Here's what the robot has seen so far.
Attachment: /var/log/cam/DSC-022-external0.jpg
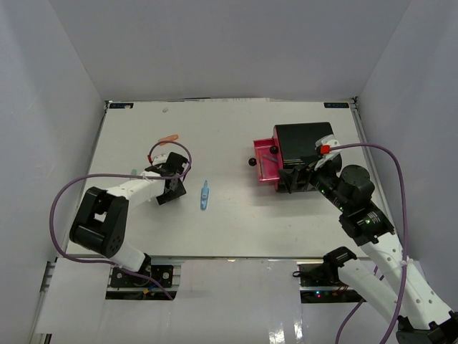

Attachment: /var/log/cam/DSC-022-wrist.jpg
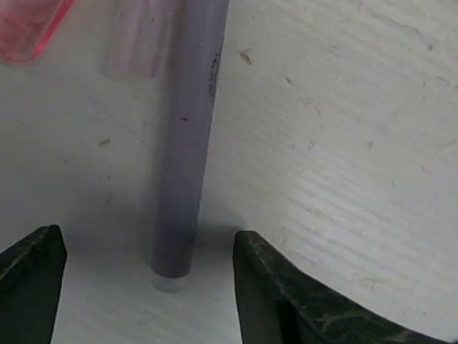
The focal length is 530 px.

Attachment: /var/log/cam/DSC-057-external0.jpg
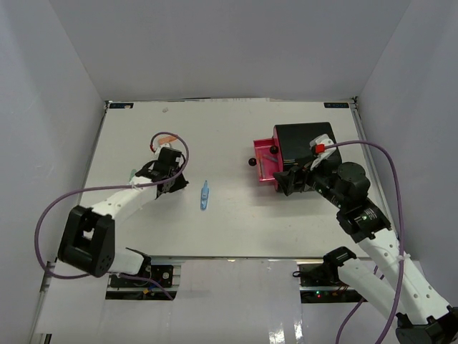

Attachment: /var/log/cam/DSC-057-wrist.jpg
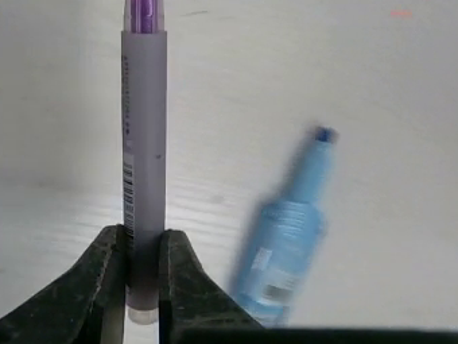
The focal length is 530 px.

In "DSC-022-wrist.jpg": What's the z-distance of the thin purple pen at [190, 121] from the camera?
About 13.2cm.
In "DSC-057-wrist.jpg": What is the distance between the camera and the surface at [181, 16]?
Roughly 19.1cm.
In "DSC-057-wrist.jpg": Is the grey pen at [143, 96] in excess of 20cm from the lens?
Nope
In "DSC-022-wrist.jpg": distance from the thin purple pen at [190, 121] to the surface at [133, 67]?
My estimate is 2.0cm.
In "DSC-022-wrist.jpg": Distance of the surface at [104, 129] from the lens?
13.8cm.
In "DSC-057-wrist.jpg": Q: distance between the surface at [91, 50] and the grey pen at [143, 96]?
~6.8cm
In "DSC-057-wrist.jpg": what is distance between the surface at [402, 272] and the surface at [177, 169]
I'd say 12.5cm.
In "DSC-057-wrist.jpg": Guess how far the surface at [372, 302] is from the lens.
Roughly 25.8cm from the viewpoint.
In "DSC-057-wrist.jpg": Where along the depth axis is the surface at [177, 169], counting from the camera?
The camera is 20.5cm from the surface at [177, 169].
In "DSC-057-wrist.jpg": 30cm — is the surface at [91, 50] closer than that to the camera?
Yep
